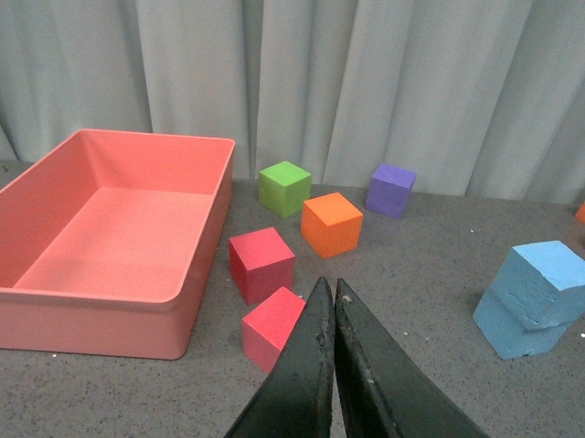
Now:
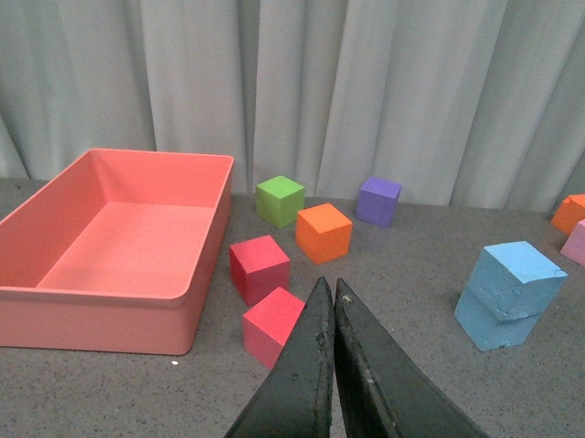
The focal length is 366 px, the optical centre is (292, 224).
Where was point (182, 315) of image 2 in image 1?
[175, 317]
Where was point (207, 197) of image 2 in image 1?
[205, 183]
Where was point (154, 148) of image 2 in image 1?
[150, 129]
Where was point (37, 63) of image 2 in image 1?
[21, 33]
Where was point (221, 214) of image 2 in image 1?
[221, 203]
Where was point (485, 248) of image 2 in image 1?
[514, 248]
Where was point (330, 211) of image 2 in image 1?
[339, 201]
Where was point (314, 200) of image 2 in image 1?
[322, 187]
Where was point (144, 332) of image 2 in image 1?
[133, 336]
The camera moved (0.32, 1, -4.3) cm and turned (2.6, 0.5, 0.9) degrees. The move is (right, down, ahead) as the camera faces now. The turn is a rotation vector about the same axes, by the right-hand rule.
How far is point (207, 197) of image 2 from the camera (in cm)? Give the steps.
Match in image 1: (205, 183)
Lens distortion: small
Corrected for the turn = (205, 183) rotated by (-2.6, -0.5, -0.9) degrees = (201, 201)
Shift in x = 201 − 207 = -6 px, too small to triangulate
Estimated depth ≈ 64.9 cm
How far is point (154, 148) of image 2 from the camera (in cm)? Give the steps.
Match in image 1: (150, 129)
Lens distortion: small
Corrected for the turn = (150, 129) rotated by (-2.6, -0.5, -0.9) degrees = (146, 148)
Shift in x = 146 − 154 = -8 px, too small to triangulate
Estimated depth ≈ 70.1 cm
